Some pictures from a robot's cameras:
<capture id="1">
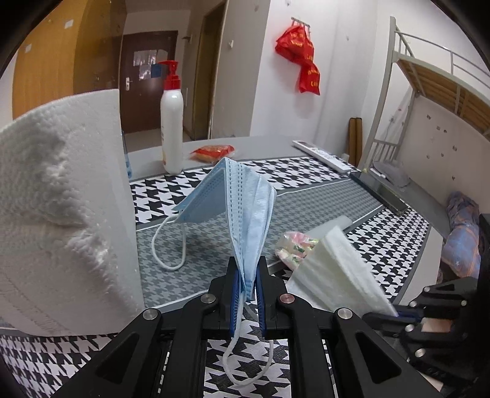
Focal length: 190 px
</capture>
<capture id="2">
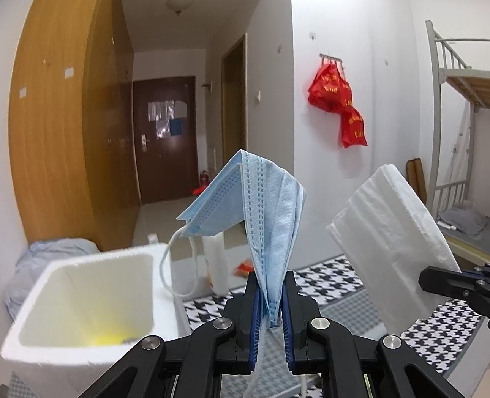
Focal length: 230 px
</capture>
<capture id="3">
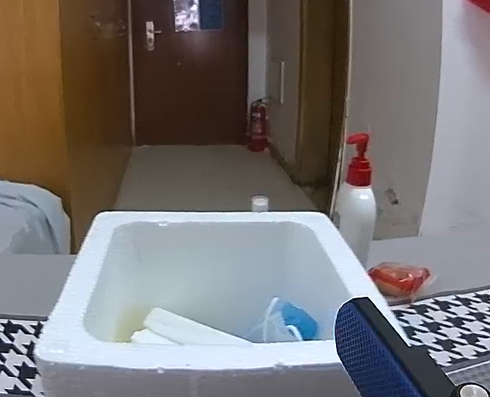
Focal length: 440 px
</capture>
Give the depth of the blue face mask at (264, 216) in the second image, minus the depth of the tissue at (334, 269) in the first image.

-2.6 centimetres

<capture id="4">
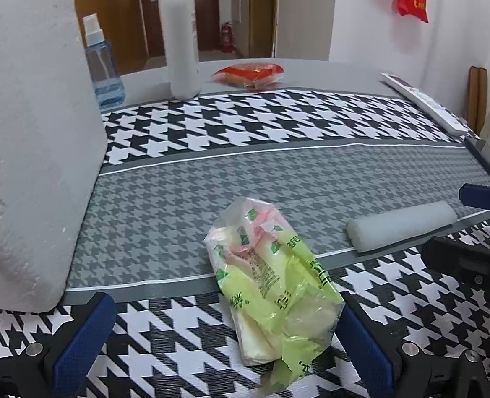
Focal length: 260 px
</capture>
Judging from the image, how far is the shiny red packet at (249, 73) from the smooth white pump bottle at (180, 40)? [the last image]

Approximately 9.9 centimetres

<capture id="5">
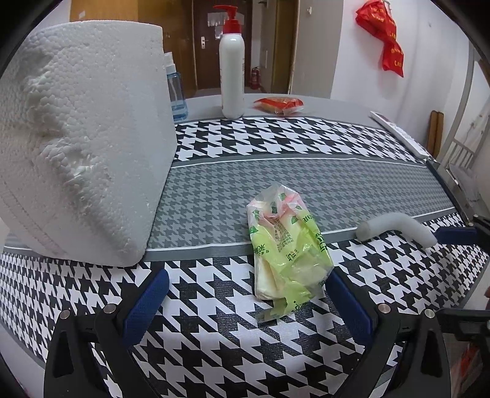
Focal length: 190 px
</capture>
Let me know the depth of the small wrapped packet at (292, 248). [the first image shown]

Approximately 17.9 centimetres

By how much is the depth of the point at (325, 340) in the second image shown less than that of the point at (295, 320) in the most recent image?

3.9 centimetres

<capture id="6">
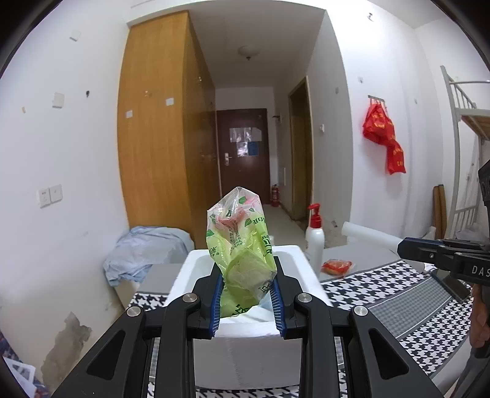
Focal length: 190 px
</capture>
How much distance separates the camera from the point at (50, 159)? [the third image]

Approximately 137.8 centimetres

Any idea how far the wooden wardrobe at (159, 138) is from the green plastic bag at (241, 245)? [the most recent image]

Approximately 141.9 centimetres

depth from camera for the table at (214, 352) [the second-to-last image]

Approximately 8.9 centimetres

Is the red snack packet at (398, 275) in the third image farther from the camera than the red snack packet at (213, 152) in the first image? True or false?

True

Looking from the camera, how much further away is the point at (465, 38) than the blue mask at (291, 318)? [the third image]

Approximately 105.5 centimetres

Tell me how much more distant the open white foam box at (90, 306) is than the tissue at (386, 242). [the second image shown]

Approximately 9.4 centimetres

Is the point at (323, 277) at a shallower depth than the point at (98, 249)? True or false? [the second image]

True

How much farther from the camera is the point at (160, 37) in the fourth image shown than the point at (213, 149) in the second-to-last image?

273.5 centimetres

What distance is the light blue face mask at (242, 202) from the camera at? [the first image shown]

Approximately 12.0 centimetres

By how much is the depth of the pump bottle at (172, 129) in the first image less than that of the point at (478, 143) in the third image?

123.6 centimetres

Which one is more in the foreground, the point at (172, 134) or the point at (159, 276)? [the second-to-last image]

The point at (159, 276)

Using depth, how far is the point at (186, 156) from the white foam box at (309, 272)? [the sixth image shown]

Approximately 134.1 centimetres

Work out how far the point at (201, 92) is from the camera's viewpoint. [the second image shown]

Approximately 355.7 centimetres

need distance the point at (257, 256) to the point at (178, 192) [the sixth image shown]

Approximately 138.1 centimetres

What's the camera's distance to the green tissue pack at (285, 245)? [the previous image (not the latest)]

Approximately 10.6 centimetres

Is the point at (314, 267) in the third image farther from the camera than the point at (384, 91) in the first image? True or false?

False

